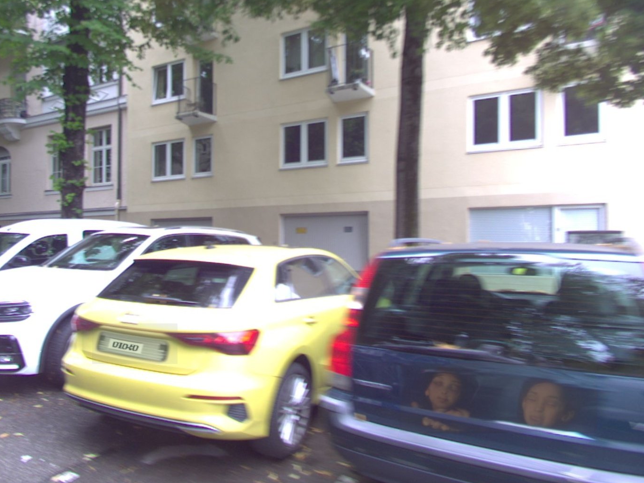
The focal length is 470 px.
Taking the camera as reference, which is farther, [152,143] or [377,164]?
[152,143]

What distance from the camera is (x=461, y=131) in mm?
12604

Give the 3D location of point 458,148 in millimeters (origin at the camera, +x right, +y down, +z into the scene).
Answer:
(3444, -2335, 12624)

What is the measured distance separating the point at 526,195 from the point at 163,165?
13366 mm

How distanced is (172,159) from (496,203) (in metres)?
10.8

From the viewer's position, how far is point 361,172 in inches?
536

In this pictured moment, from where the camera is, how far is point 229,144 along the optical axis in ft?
50.7

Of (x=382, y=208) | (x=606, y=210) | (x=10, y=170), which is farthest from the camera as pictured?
(x=10, y=170)

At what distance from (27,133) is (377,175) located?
54.8 ft

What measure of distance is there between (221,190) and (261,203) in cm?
166

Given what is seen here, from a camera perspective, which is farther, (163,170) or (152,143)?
(163,170)

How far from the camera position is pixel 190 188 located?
52.8ft

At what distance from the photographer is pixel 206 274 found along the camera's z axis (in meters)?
3.26

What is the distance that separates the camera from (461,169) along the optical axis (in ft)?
41.3

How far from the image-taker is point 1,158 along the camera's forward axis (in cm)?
2154

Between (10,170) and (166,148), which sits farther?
(10,170)

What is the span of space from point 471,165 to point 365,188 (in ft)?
9.18

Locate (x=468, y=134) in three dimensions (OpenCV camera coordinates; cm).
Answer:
(367, -265, 1255)

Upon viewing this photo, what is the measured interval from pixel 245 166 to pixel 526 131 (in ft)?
29.2

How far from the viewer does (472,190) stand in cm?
1249

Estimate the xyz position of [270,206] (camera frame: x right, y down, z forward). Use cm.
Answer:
(-166, -107, 1482)

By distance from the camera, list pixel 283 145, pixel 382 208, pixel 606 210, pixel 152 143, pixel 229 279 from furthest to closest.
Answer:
pixel 152 143, pixel 283 145, pixel 382 208, pixel 606 210, pixel 229 279

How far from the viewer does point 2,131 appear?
1998 centimetres
